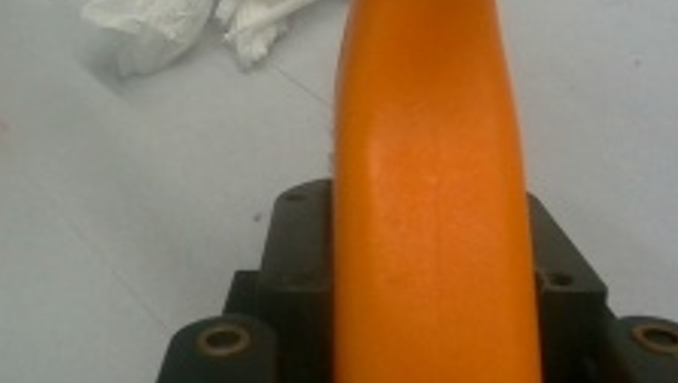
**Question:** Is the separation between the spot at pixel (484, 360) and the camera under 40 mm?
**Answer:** Nope

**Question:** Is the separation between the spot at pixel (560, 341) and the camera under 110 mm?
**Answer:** Yep

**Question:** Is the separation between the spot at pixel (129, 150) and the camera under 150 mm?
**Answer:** Nope

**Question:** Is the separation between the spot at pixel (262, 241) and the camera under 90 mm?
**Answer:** Nope

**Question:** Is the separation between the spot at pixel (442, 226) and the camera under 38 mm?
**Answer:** Nope

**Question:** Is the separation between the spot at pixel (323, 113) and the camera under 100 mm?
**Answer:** Nope

